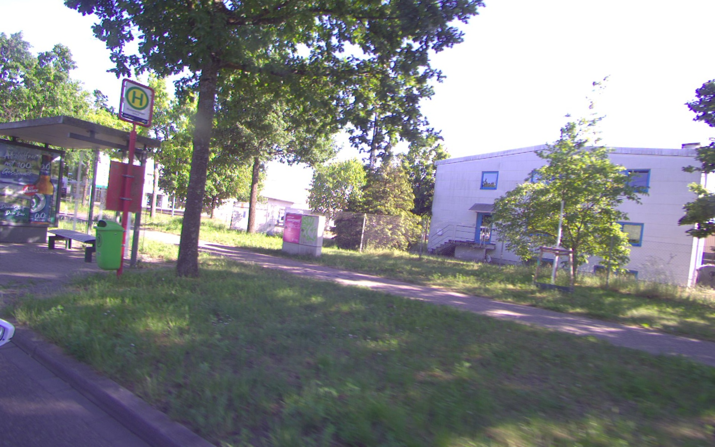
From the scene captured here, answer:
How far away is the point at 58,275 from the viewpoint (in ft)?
20.5

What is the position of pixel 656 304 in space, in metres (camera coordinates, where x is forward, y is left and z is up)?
(9.80, -7.93, -1.81)

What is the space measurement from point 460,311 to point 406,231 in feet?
39.0

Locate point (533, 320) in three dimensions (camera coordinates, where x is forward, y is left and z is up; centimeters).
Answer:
(674, -321, -154)

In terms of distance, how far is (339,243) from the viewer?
63.3ft

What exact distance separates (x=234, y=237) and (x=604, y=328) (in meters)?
12.4

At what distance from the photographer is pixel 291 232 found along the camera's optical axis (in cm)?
1264

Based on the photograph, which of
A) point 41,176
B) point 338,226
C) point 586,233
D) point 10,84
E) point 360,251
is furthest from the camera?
point 10,84

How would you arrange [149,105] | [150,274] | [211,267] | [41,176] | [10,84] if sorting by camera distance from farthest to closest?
1. [10,84]
2. [41,176]
3. [211,267]
4. [150,274]
5. [149,105]

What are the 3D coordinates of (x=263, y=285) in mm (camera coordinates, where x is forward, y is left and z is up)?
(6800, 1769, -931)

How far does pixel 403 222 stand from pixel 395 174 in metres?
3.02

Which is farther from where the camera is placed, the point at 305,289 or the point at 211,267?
the point at 211,267

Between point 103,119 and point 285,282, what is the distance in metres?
16.0

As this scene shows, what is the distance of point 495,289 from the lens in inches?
382

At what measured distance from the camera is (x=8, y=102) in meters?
29.7

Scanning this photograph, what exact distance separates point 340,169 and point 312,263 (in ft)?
132

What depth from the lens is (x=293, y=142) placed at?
644 inches

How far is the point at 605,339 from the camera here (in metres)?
5.66

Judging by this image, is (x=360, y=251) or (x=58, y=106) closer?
(x=360, y=251)

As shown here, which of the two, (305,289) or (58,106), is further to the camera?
(58,106)

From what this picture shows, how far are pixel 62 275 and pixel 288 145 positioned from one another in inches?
417

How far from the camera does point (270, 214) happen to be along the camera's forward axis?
20.1 m

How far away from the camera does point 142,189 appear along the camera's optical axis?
609 centimetres
